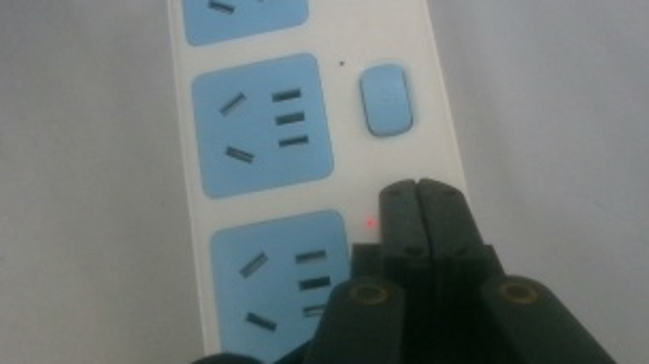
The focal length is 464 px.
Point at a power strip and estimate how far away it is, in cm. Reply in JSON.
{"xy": [248, 124], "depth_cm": 11.9}
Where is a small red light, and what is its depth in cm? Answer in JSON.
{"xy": [371, 225], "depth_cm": 11.3}
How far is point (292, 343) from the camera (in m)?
0.110
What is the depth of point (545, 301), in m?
0.070
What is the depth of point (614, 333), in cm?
13.3
